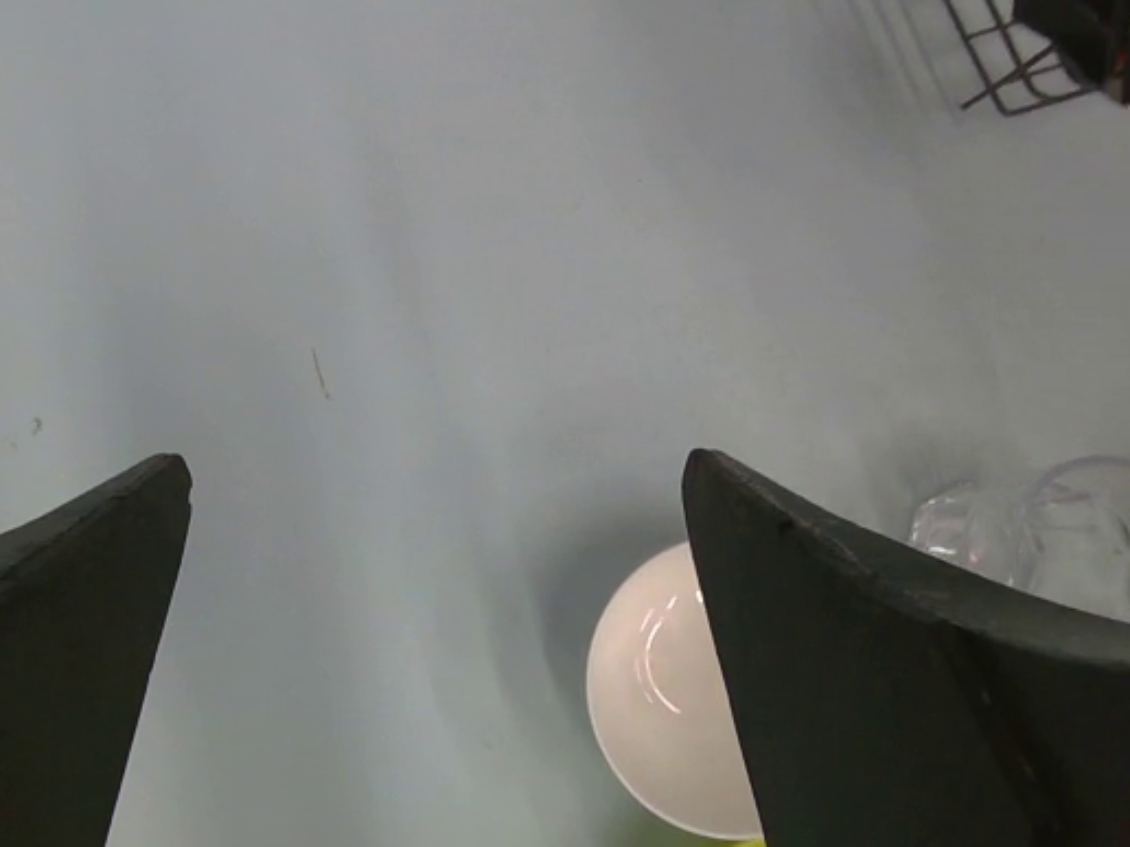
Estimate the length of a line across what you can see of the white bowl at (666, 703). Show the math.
True size ≈ 9.9 cm
Opposite edges: (626, 580), (690, 832)
Size in the image = sqrt((690 - 626)^2 + (832 - 580)^2) = 260 px
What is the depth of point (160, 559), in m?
0.134
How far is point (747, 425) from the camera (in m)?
0.422
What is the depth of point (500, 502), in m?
0.413
